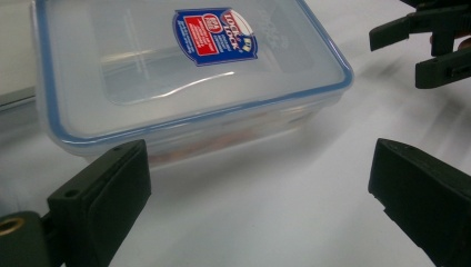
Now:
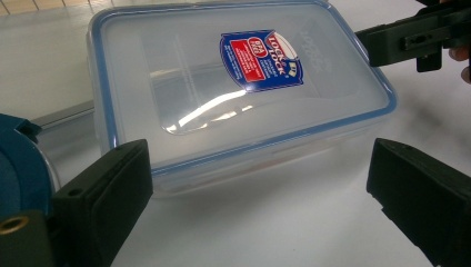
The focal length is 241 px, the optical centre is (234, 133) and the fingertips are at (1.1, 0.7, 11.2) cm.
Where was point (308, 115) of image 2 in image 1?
[263, 89]
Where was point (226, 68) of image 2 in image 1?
[178, 42]
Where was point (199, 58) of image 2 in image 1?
[151, 34]
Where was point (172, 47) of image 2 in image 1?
[123, 21]
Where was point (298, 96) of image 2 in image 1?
[251, 70]
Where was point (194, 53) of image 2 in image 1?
[146, 29]
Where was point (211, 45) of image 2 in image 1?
[164, 20]
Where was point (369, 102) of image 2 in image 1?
[324, 77]
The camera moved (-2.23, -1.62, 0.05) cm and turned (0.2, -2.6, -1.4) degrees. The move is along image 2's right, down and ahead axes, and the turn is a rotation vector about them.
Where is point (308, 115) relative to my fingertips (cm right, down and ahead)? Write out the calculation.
Match in image 1: (263, 89)
Lens distortion: small
Without the rotation = (263, 89) rotated by (-0.2, 2.6, 1.4) degrees = (275, 90)
Disparity in x = 275 - 308 = -33 px
Pixels from centre = 275 - 234 = 41 px
Depth = (focal length · move right - pixels from centre · move ahead) / disparity = (241 · (-2.23) - 41 · 0.05) / (-33) = (-537.43 - 2.05) / (-33) = -539.48 / (-33) = 16.3 cm
Right of the camera = (x - centre x) · depth / focal length = (308 - 234) · 16.3 / 241 = 5.0 cm
Down from the camera = (y - centre y) · depth / focal length = (115 - 133) · 16.3 / 241 = -1.2 cm
From the fingertips = (right, down, depth) - fingertips = (5.0, -1.2, 16.3) - (1.1, 0.7, 11.2) = (3.9, -1.9, 5.1) cm
If I closed now, would that point be between the fingertips? no
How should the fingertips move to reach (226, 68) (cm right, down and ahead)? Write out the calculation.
Match in image 1: (178, 42)
Lens distortion: small
Without the rotation = (178, 42) rotated by (-0.2, 2.6, 1.4) degrees = (192, 43)
Disparity in x = 192 - 226 = -34 px
Pixels from centre = 192 - 234 = -42 px
Depth = (focal length · move right - pixels from centre · move ahead) / disparity = (241 · (-2.23) - (-42) · 0.05) / (-34) = (-537.43 - (-2.1)) / (-34) = -535.33 / (-34) = 15.7 cm
Right of the camera = (x - centre x) · depth / focal length = (226 - 234) · 15.7 / 241 = -0.5 cm
Down from the camera = (y - centre y) · depth / focal length = (68 - 133) · 15.7 / 241 = -4.2 cm
From the fingertips = (right, down, depth) - fingertips = (-0.5, -4.2, 15.7) - (1.1, 0.7, 11.2) = (-1.6, -4.9, 4.5) cm
If I closed now, would that point be between the fingertips? no
